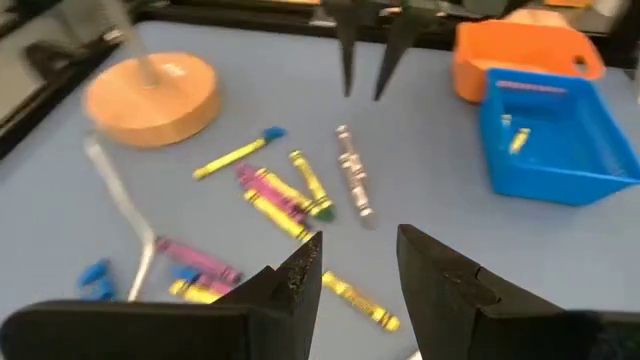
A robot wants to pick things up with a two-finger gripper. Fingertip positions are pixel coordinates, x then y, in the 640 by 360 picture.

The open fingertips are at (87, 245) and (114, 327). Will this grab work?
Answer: Yes

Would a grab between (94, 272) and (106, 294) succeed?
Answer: No

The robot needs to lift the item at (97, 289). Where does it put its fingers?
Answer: [[98, 325], [105, 241]]

